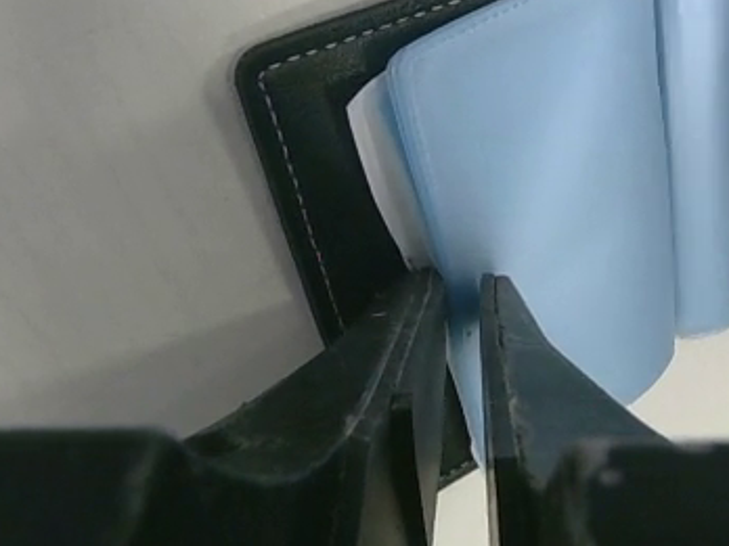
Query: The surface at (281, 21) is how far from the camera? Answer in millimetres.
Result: approx. 123 mm
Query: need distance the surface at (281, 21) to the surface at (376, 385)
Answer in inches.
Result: approx. 2.4 in
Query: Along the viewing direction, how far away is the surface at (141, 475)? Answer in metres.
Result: approx. 0.036 m
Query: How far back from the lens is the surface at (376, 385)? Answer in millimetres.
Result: approx. 91 mm
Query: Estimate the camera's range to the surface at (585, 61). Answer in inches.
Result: approx. 5.6 in
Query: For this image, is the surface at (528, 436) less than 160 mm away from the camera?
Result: yes
